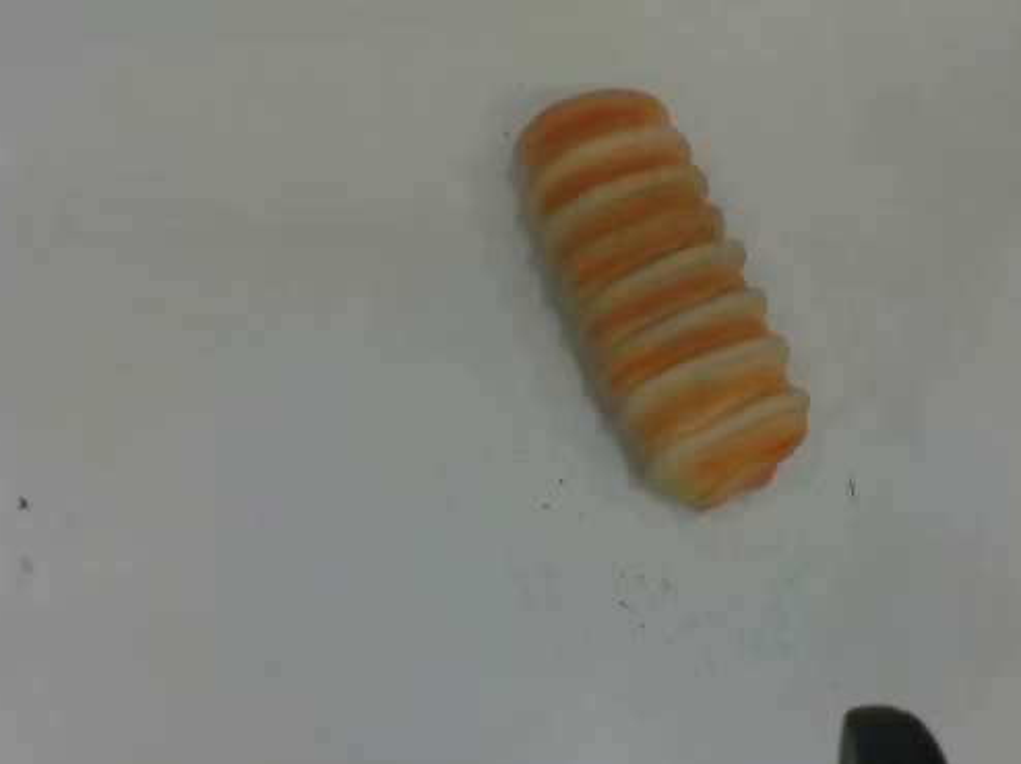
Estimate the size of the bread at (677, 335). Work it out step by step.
True size ≈ 14.5 cm
Edges: (574, 98), (744, 490)
Apparent size = √((744 − 574)² + (490 − 98)²) = 427 px
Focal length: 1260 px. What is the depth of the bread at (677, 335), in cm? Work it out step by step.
Depth = focal length × true size / apparent size = 1260 × 14.5 / 427 = 42.8 cm
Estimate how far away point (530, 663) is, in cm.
41.4
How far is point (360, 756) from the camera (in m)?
0.400
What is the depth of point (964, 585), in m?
0.444
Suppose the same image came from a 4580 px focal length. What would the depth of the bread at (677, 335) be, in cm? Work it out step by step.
Depth = focal length × true size / apparent size = 4580 × 14.5 / 427 = 155.5 cm
